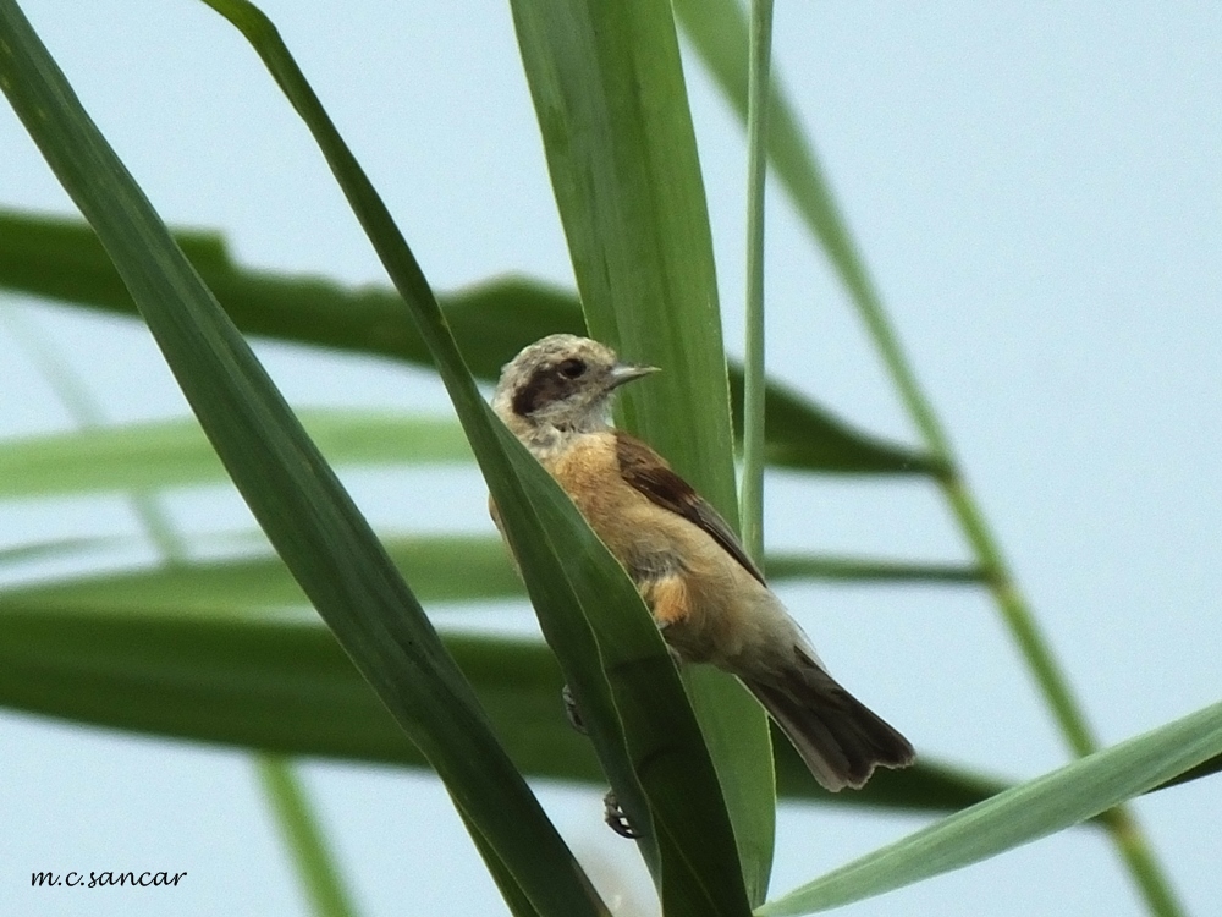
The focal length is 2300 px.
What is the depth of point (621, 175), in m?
0.309
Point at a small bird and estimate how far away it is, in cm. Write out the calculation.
Position in the image: (683, 554)
Opposite edges: (518, 356), (867, 778)
Size in pixels = √((867 − 518)² + (778 − 356)²) = 548 px
Real size ≈ 10.0 cm
Distance from the camera = focal length × real size ÷ size in pixels = 2300 × 10.0 ÷ 548 = 42.0 cm
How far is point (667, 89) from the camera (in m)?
0.315
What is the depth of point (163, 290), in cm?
25.2
